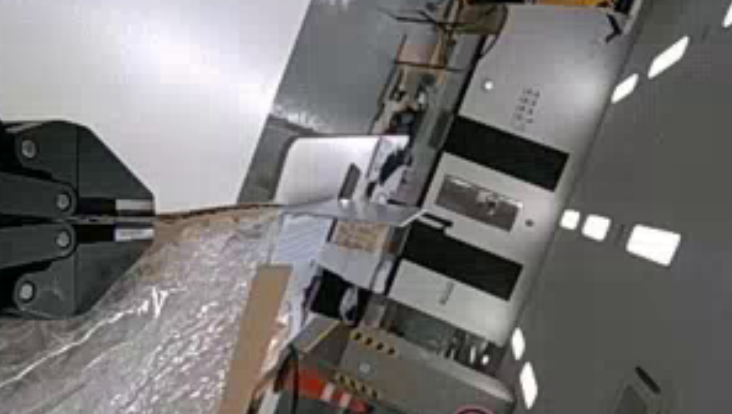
Operator: Can you measure the surface at (200, 124) to the surface at (600, 301) (feet)?
Robot: Looks like 20.1 ft.
Operator: Distance of the surface at (651, 356) relative to the surface at (491, 321) (feet)?
Robot: Somewhere around 20.8 ft.
Operator: the surface at (200, 124) or the surface at (491, 321) nearer to camera
Robot: The surface at (200, 124).
Operator: Let me know the depth of the surface at (462, 134). (in feet)
Robot: Maybe 34.0 ft.
Operator: The surface at (149, 50) is how far from the surface at (462, 134) (feet)?
Robot: 33.8 ft
